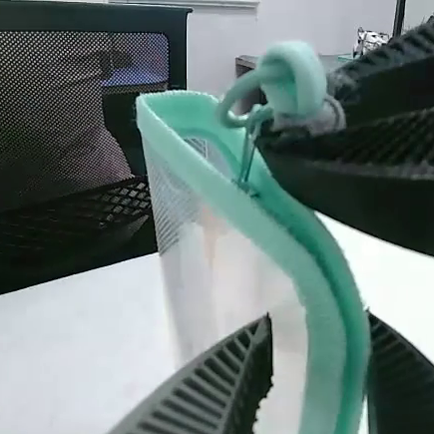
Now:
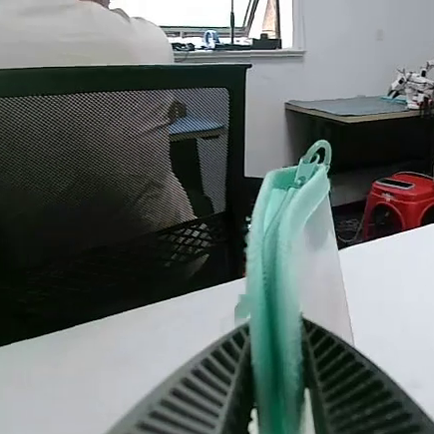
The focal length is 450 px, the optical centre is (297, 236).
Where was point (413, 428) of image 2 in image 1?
on the gripper
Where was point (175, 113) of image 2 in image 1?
[109, 62]
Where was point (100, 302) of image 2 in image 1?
[24, 269]
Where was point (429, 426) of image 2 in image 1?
on the gripper
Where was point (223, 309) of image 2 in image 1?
[158, 280]
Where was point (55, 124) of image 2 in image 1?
out of view
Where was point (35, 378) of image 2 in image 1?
out of view
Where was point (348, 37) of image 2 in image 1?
out of view
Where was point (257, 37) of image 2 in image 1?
out of view
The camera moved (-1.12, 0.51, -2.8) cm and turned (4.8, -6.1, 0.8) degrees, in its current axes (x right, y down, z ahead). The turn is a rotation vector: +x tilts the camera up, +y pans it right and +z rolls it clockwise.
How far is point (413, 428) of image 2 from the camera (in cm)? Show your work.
Same point in image 1: it moves with the camera, so can't triangulate
Depth ≈ 8.7 cm
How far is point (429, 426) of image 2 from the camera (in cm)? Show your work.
Same point in image 1: it moves with the camera, so can't triangulate
Depth ≈ 8.8 cm
